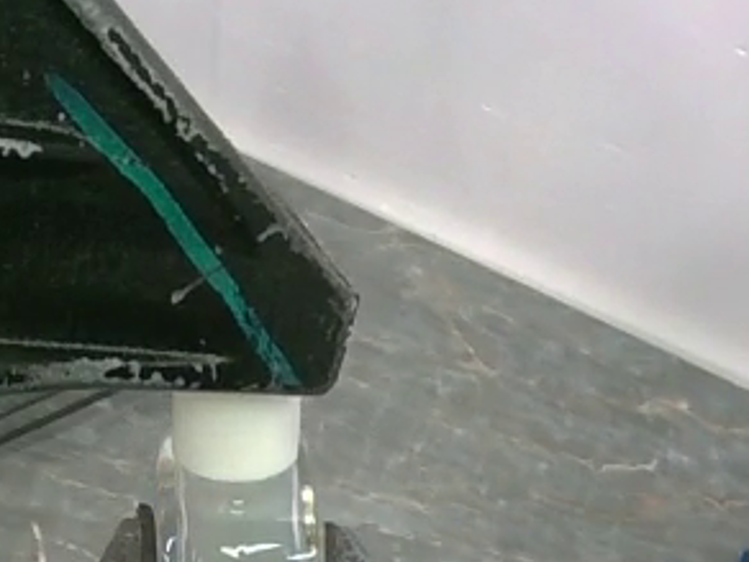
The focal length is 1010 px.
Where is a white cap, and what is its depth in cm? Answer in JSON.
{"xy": [224, 434], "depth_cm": 12.3}
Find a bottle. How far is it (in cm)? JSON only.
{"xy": [242, 542], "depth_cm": 12.6}
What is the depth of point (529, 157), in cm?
70.2
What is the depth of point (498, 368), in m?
0.672
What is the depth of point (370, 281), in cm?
72.2
